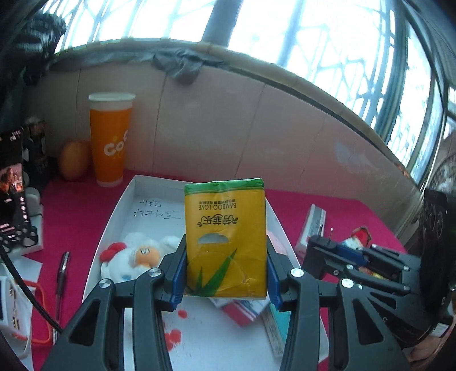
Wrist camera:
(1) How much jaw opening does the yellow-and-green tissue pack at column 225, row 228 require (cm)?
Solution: 5 cm.
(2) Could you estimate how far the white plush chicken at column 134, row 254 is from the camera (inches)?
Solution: 6 in.
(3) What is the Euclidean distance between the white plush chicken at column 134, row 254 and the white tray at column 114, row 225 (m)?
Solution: 0.07 m.
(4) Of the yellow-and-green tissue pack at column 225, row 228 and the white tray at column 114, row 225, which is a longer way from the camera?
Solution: The white tray.
